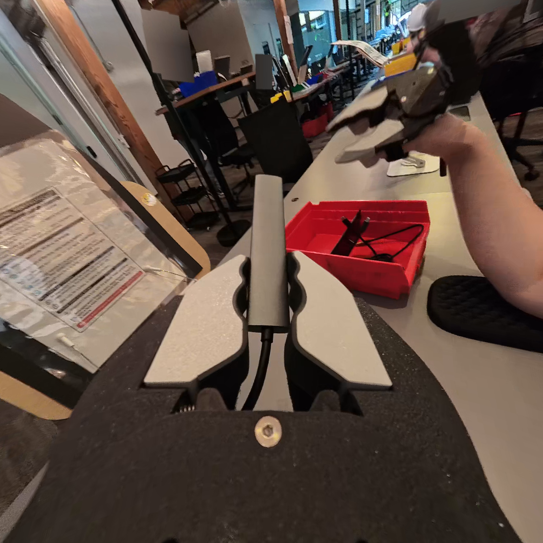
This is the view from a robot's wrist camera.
Query: How far into the scene is the spot at pixel column 0, row 48, counting from the camera? No need to be exact.
Result: 2.6 meters
Query: How far away does the spot at pixel column 127, row 69 sit from the point where this was shot? No need to be exact.
Result: 4.1 meters
Query: From where this photo was taken, how far away is the spot at pixel column 461, row 174? No need to be exact.
Result: 0.3 meters
Query: Need the farther of the spot at pixel column 87, row 78 and the spot at pixel column 427, row 498 from the camera.
Result: the spot at pixel column 87, row 78
Query: Under 0.2 meters from the camera, the spot at pixel column 294, row 258?
Result: yes
Query: distance from the spot at pixel column 219, row 174 to the spot at pixel column 127, row 69? No need to be exact.
Result: 3.6 meters
Query: Quick one: depth of the spot at pixel column 219, row 174? No need to be exact.
Result: 2.6 meters
